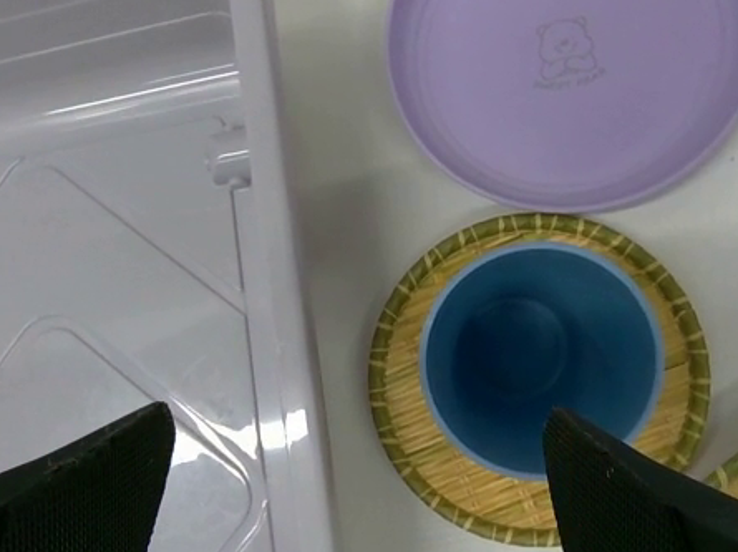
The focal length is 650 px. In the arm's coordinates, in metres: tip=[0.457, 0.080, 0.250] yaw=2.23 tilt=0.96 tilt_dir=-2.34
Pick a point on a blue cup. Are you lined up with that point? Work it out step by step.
Blue cup: at (541, 329)
Going straight down, the gripper lands at: (449, 399)
Error right in the image ~ 0.051 m
Error up in the image ~ 0.040 m
Image right, in the arm's axes = (cos(yaw), sin(yaw)) = (cos(2.23), sin(2.23)) = (-0.612, 0.790)
Image up, in the arm's axes = (-sin(yaw), cos(yaw)) = (-0.790, -0.612)
Move = error right * image right + error up * image up = 0.051 * (-0.612, 0.790) + 0.040 * (-0.790, -0.612) = (-0.063, 0.016) m
New position = tip + move = (0.457, 0.080) + (-0.063, 0.016) = (0.394, 0.096) m
Length of the move = sqrt((-0.063)**2 + 0.016**2) = 0.065 m
Lined up (within 0.02 m)? 0.065 >= 0.02, so no
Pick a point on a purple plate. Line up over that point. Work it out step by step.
Purple plate: at (571, 77)
Going straight down, the gripper lands at: (449, 399)
Error right in the image ~ 0.069 m
Error up in the image ~ 0.183 m
Image right, in the arm's axes = (cos(yaw), sin(yaw)) = (cos(2.23), sin(2.23)) = (-0.612, 0.790)
Image up, in the arm's axes = (-sin(yaw), cos(yaw)) = (-0.790, -0.612)
Move = error right * image right + error up * image up = 0.069 * (-0.612, 0.790) + 0.183 * (-0.790, -0.612) = (-0.187, -0.057) m
New position = tip + move = (0.457, 0.080) + (-0.187, -0.057) = (0.270, 0.023) m
Length of the move = sqrt((-0.187)**2 + (-0.057)**2) = 0.195 m
Lined up before the move (within 0.02 m)? 0.195 >= 0.02, so no
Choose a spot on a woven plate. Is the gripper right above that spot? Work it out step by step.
Woven plate: at (501, 508)
Going straight down, the gripper lands at: (449, 399)
Error right in the image ~ 0.029 m
Error up in the image ~ -0.058 m
Image right, in the arm's axes = (cos(yaw), sin(yaw)) = (cos(2.23), sin(2.23)) = (-0.612, 0.790)
Image up, in the arm's axes = (-sin(yaw), cos(yaw)) = (-0.790, -0.612)
Move = error right * image right + error up * image up = 0.029 * (-0.612, 0.790) + (-0.058) * (-0.790, -0.612) = (0.028, 0.058) m
New position = tip + move = (0.457, 0.080) + (0.028, 0.058) = (0.485, 0.138) m
Length of the move = sqrt(0.028**2 + 0.058**2) = 0.064 m
Lined up (within 0.02 m)? 0.064 >= 0.02, so no
